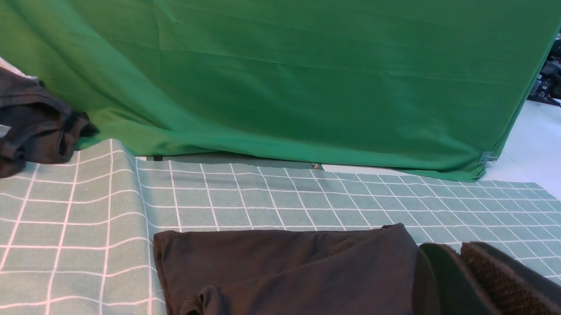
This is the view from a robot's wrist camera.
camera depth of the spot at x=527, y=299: 87 mm
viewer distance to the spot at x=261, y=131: 771 mm
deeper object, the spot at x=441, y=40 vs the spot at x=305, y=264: The spot at x=441, y=40
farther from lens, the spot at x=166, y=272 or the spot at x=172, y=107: The spot at x=172, y=107
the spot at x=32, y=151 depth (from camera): 593 mm
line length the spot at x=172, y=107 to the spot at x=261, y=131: 158 mm
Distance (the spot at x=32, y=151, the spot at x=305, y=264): 395 mm
